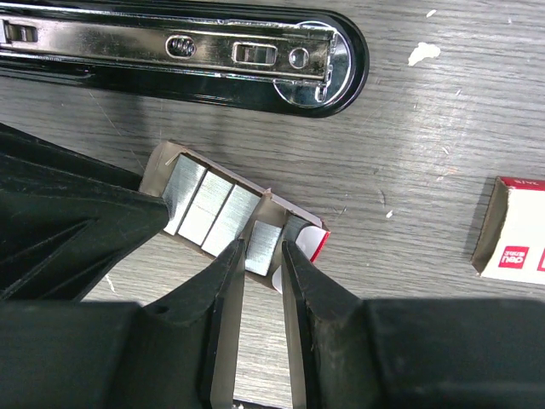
Compute the norm of the vector from the spot at (143, 247) to the spot at (306, 238). Answer in cm.
Answer: 8.1 cm.
So is the spot at (73, 252) further from the camera than 6.5 cm, would you say? Return a boolean.
Answer: True
The spot at (65, 228) further away than the spot at (203, 309)? Return a boolean.
Answer: True
Depth to the spot at (306, 39), please. Answer in cm.
Answer: 9.7 cm.
